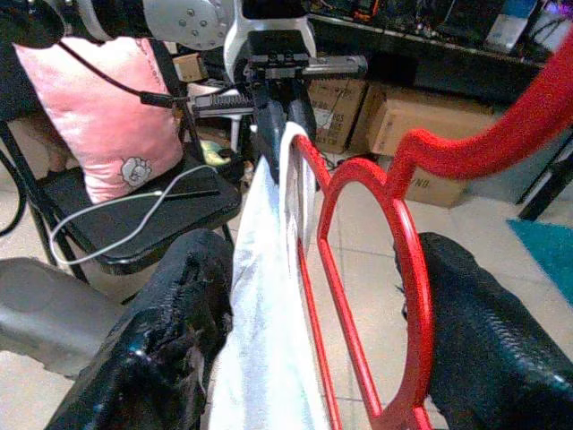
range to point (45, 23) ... 11.4 inches
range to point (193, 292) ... 2.8 inches
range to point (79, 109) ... 29.8 inches
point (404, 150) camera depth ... 3.0 inches
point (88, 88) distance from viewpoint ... 29.4 inches
